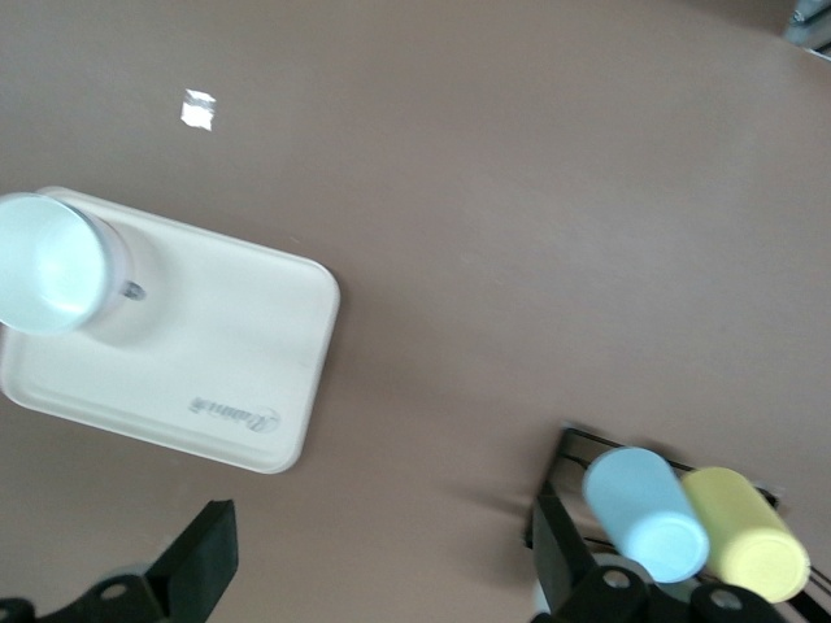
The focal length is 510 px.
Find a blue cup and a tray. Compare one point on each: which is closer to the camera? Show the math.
Blue cup: at (644, 513), depth ≈ 36.2 cm
Tray: at (222, 362), depth ≈ 49.8 cm
Compare the depths: 36.2 < 49.8
Closer: blue cup
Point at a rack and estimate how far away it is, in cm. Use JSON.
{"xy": [560, 521], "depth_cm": 13.1}
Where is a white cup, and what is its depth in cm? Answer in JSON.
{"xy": [52, 268], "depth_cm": 47.3}
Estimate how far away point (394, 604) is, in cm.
53.5
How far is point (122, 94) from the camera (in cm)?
46.7
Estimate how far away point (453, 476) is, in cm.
51.6
